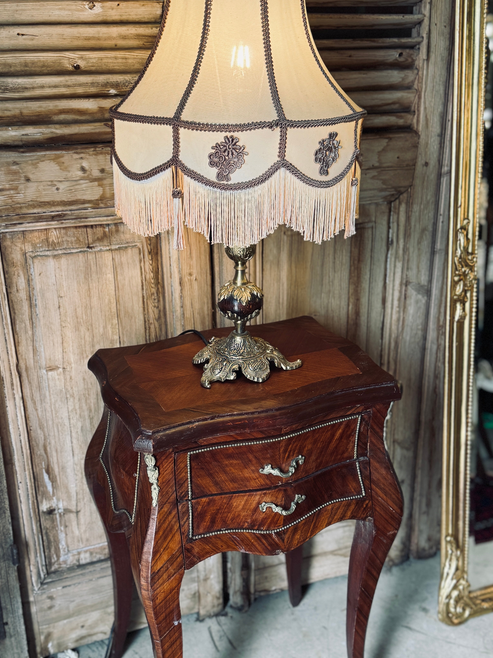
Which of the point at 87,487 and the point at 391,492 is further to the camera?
the point at 87,487

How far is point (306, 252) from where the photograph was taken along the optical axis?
1.85 meters

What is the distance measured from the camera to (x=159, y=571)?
1302 mm

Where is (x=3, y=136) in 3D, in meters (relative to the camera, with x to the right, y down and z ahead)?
(-0.52, -0.41, 1.51)

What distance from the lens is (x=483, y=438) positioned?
9.11 ft

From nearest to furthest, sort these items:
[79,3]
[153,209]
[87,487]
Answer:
1. [153,209]
2. [79,3]
3. [87,487]

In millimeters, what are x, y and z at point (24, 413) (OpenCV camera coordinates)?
(-535, 204, 1672)

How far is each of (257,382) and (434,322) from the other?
0.85m

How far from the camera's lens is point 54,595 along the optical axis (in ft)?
5.89

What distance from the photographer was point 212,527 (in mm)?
1354

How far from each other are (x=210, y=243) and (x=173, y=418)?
65cm

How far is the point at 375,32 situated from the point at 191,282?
2.57 ft

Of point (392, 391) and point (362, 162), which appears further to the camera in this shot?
point (362, 162)

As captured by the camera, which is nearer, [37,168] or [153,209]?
[153,209]

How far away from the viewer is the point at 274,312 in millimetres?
1866

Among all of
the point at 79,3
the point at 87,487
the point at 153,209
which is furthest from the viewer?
the point at 87,487

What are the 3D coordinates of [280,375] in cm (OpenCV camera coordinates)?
(7, 10, 142)

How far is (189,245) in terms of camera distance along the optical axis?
1.71 m

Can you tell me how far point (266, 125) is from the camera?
1167 millimetres

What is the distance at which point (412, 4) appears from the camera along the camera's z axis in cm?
175

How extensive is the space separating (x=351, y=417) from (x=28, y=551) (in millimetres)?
914

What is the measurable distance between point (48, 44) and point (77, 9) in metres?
0.10

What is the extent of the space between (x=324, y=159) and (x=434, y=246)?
0.84 m
